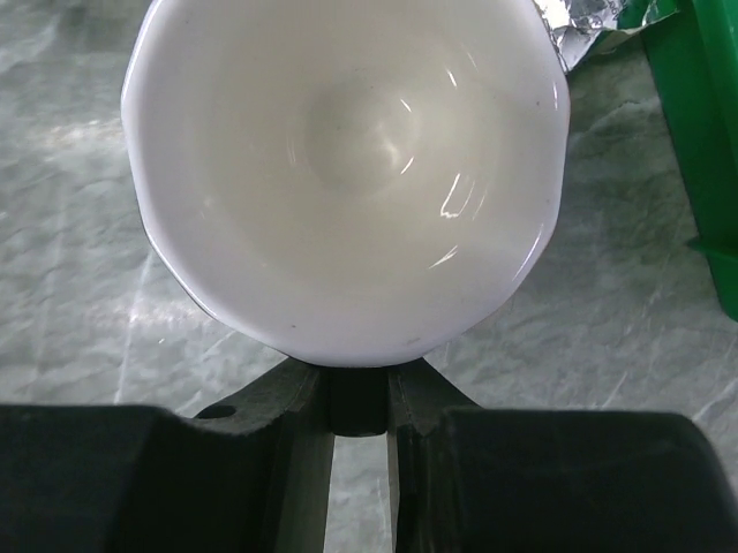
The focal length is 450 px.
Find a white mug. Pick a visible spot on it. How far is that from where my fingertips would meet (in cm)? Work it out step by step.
Where the fingertips would meet: pixel (361, 330), depth ≈ 14.9 cm
White mug: pixel (347, 161), depth ≈ 10.7 cm
Ahead = object depth − fingertip depth = 10.7 − 14.9 = -4.2 cm
Right of the fingertips ≈ -0.2 cm
Down from the fingertips ≈ -4.5 cm
Straight-line distance = √(ahead² + right² + down²) = √((-4.2)² + (-0.2)² + (-4.5)²) = 6.2 cm
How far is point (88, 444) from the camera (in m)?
0.03
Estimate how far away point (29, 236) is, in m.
0.20
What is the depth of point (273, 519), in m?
0.06
